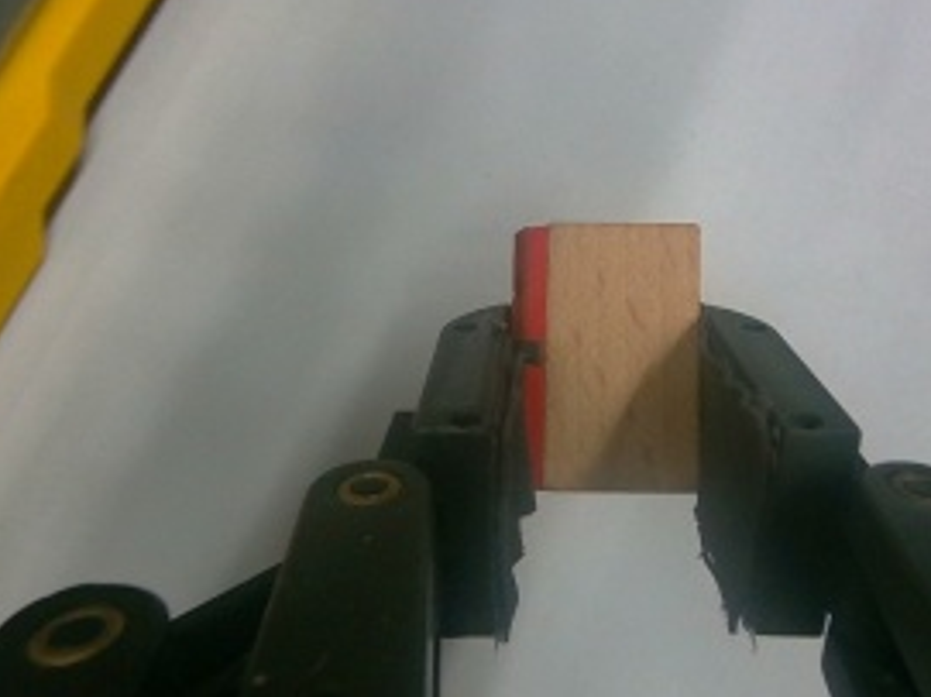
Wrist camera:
[request] What width must the gripper clear to close on the wooden block at column 620, row 266, in inches?
[reply] 0.7 in
[request] Can u tell how long the wooden block at column 620, row 266 is
In inches, please.
[reply] 1.2 in
[request] Estimate depth: the wooden block at column 620, row 266. In inches, please.
[reply] 3.4 in
